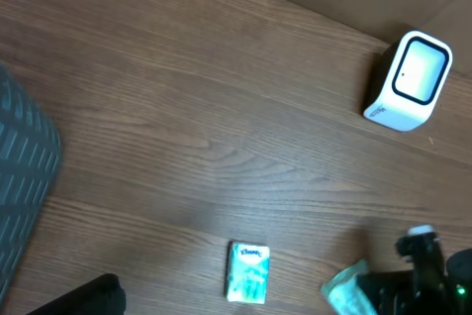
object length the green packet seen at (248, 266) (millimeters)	75
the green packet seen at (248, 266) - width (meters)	0.051
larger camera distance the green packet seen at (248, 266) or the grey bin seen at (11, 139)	green packet
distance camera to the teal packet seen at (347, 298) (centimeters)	47.0
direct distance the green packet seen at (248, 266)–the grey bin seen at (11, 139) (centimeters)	28.0
